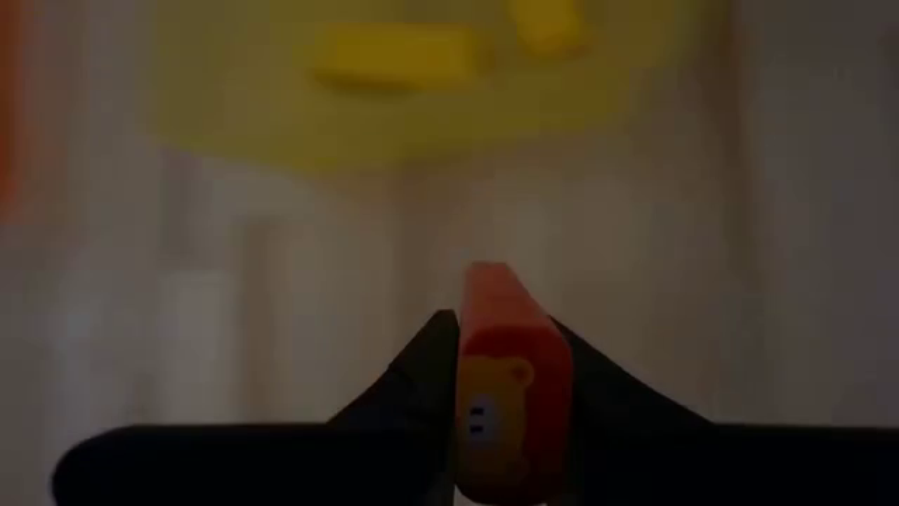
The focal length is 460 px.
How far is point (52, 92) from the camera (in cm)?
27.7
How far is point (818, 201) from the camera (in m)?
0.16
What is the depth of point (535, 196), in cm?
19.0
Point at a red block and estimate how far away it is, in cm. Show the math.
Pixel: (513, 380)
Opposite edges: (457, 382), (571, 388)
Size in pixels = √((571 − 457)² + (388 − 382)²) = 114 px
Actual size ≈ 1.7 cm
Depth = focal length × actual size ÷ size in pixels = 460 × 1.7 ÷ 114 = 6.9 cm
